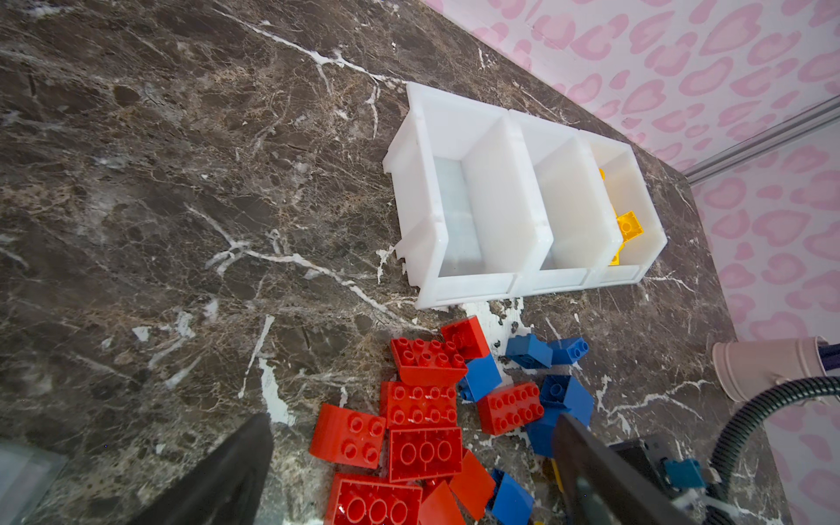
Would shoving the blue brick at (567, 348) leftward bring it closer to the middle of the picture?
=> Yes.
If the camera were level and pointing due south, would the blue brick at (567, 348) be toward the west or east?
=> West.
Which of the gripper's sides, left or right, faces away from the blue lego at (482, 378) from the wrist camera's view?
=> Left.
